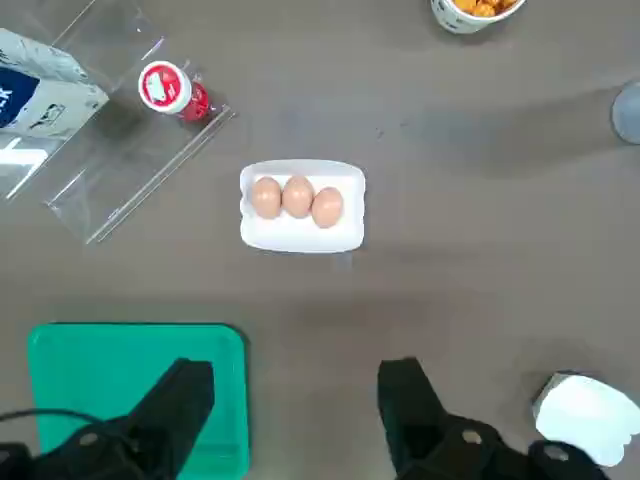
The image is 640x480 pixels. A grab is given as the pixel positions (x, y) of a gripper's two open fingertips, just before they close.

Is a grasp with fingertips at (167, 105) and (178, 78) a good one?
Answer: No

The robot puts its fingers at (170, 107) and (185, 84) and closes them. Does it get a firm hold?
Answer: No

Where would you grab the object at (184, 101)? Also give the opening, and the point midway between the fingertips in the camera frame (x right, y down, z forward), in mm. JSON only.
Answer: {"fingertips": [[160, 120], [186, 62]], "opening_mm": 74, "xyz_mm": [-179, -182, 459]}

